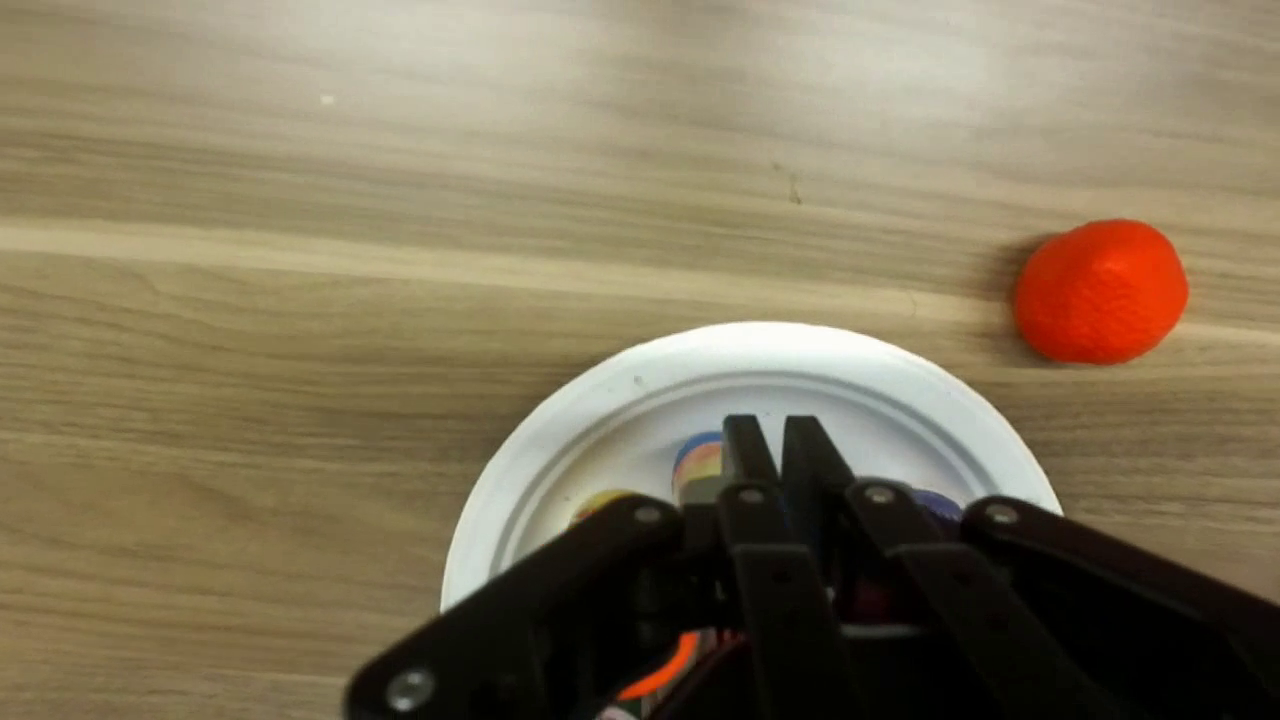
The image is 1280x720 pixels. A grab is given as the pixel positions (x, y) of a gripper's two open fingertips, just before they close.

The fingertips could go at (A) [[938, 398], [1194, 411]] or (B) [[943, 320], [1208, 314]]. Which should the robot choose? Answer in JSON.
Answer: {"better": "B", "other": "misses"}

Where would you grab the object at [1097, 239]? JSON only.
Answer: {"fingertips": [[1047, 390], [1110, 185]]}

